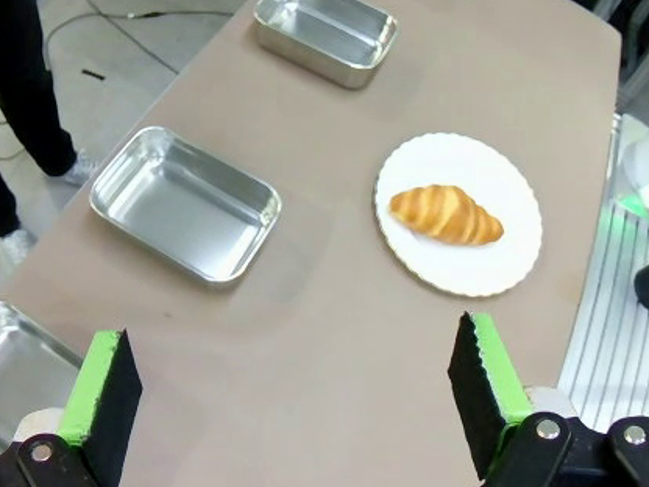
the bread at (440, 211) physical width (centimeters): 6.6
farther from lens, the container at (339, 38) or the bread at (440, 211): container
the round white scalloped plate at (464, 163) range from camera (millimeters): 699
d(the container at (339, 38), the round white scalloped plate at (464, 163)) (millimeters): 259
